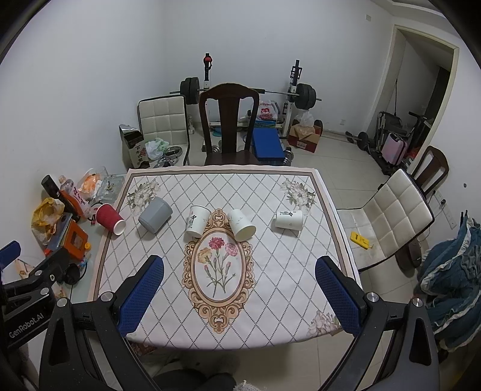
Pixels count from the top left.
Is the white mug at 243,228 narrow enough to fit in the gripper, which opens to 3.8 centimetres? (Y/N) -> N
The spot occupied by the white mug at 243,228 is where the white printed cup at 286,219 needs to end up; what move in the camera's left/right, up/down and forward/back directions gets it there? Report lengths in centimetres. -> 14.2 centimetres to the left, 2.4 centimetres down, 4.6 centimetres back
